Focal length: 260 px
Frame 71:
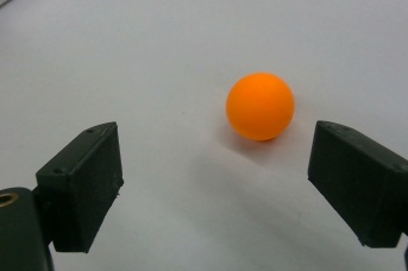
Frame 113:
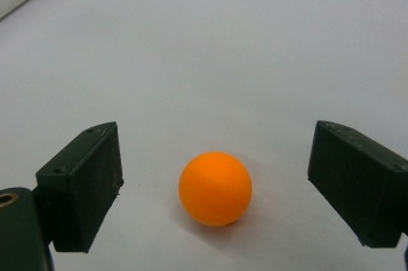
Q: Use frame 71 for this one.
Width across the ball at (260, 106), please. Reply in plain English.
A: The width of the ball at (260, 106) is 3.9 cm.
